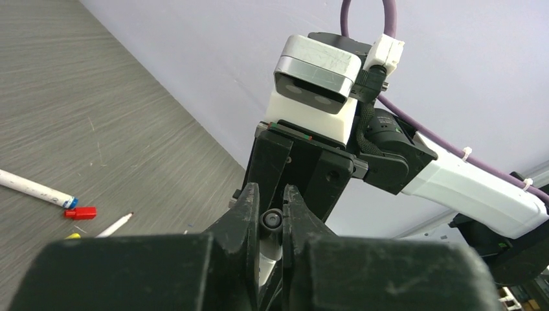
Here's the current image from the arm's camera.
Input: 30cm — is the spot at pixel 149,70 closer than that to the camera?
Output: Nope
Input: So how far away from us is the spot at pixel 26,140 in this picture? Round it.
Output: 36cm from the camera.
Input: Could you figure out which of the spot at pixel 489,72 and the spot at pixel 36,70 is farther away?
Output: It would be the spot at pixel 489,72.
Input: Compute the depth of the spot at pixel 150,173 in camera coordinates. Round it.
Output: Somewhere near 48cm.
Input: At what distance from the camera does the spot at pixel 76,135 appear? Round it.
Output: Roughly 42cm from the viewpoint.
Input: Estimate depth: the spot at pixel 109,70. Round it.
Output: Roughly 55cm.
